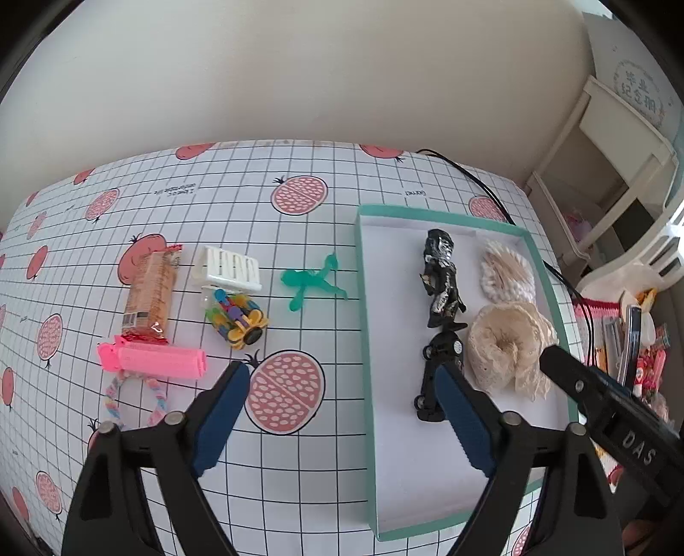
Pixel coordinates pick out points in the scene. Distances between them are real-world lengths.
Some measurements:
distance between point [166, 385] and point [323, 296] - 16 centimeters
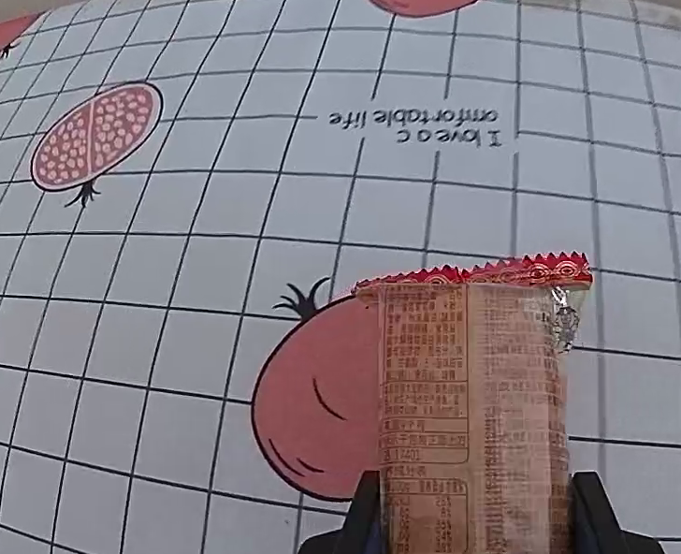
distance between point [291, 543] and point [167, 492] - 4 centimeters
